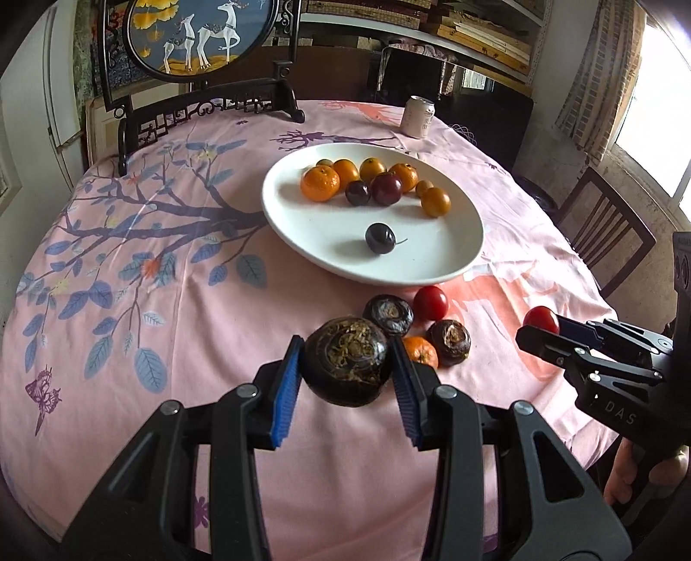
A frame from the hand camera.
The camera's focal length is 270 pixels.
| the wrinkled dark fruit located at (344, 367) grip opening | 3.6 cm |
| camera-to-pink patterned cloth distance | 20.4 cm |
